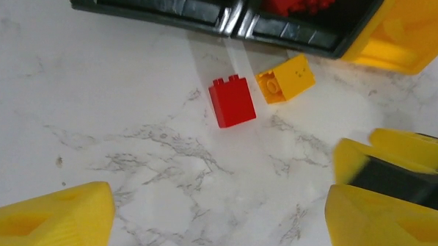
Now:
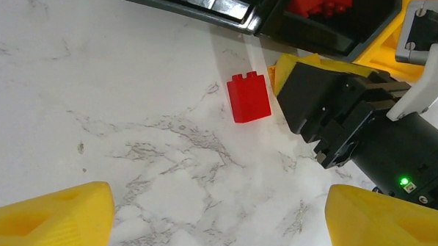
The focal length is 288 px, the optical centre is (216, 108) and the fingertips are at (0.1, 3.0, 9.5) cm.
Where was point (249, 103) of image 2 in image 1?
[232, 107]
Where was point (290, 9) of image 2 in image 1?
[267, 9]
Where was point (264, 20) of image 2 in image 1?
[239, 22]
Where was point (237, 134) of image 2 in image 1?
[222, 139]
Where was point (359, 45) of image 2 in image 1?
[345, 40]
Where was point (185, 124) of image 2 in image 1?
[166, 132]
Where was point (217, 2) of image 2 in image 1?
[187, 7]
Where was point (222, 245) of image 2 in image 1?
out of view
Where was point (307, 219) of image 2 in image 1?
[305, 224]
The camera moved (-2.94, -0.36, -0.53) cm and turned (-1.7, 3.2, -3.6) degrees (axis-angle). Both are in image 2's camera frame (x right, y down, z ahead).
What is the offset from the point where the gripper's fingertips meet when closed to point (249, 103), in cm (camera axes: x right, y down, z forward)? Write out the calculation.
Match in image 1: (232, 107)
Lens distortion: small
Corrected for the turn = (232, 107) rotated by (1.7, -3.2, 3.6) degrees = (216, 99)
Parallax in x = 216 - 249 = -33 px
Pixels from centre = 216 - 216 = 0 px
Depth = (focal length * move right - pixels from centre * move ahead) / parallax = (288 * (-2.94) - 0 * (-0.53)) / (-33) = (-846.72 - 0) / (-33) = -846.72 / (-33) = 25.7 cm
Right of the camera = (x - centre x) * depth / focal length = (249 - 216) * 25.7 / 288 = 2.9 cm
Down from the camera = (y - centre y) * depth / focal length = (103 - 108) * 25.7 / 288 = -0.4 cm
From the fingertips = (right, down, depth) - fingertips = (2.9, -0.4, 25.7) - (0.1, 3.0, 9.5) = (2.8, -3.4, 16.2) cm
Would closing now pinch that exact spot? no
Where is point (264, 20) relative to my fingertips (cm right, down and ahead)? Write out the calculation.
Match in image 1: (239, 22)
Lens distortion: small
Corrected for the turn = (239, 22) rotated by (1.7, -3.2, 3.6) degrees = (229, 14)
Parallax in x = 229 - 264 = -35 px
Pixels from centre = 229 - 216 = 13 px
Depth = (focal length * move right - pixels from centre * move ahead) / parallax = (288 * (-2.94) - 13 * (-0.53)) / (-35) = (-846.72 - (-6.89)) / (-35) = -839.83 / (-35) = 24.0 cm
Right of the camera = (x - centre x) * depth / focal length = (264 - 216) * 24.0 / 288 = 4.0 cm
Down from the camera = (y - centre y) * depth / focal length = (20 - 108) * 24.0 / 288 = -7.3 cm
From the fingertips = (right, down, depth) - fingertips = (4.0, -7.3, 24.0) - (0.1, 3.0, 9.5) = (3.9, -10.3, 14.5) cm
Would closing now pinch that exact spot? no
